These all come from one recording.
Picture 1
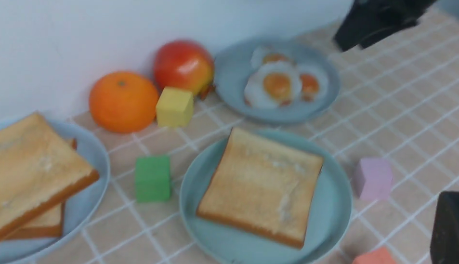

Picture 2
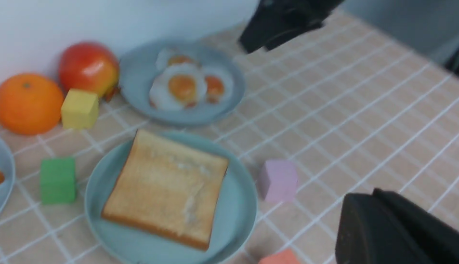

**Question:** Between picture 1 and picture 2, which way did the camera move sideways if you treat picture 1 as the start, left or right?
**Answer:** right

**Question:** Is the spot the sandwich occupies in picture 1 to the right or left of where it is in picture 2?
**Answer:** right

